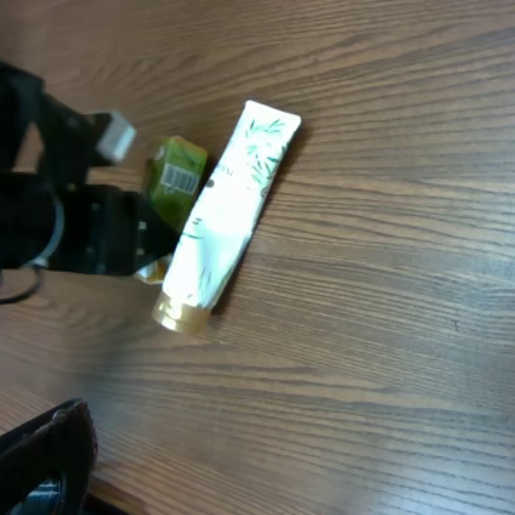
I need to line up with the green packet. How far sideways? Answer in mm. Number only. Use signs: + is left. 129
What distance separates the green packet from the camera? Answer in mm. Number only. 416
